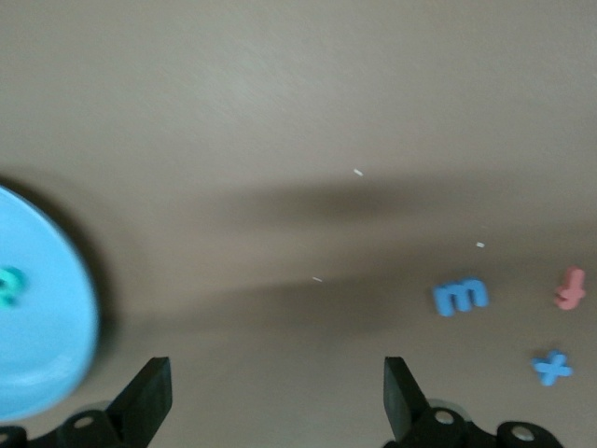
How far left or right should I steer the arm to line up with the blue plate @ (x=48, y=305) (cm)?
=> Left: 18.5 centimeters
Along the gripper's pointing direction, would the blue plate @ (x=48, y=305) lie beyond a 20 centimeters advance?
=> Nope
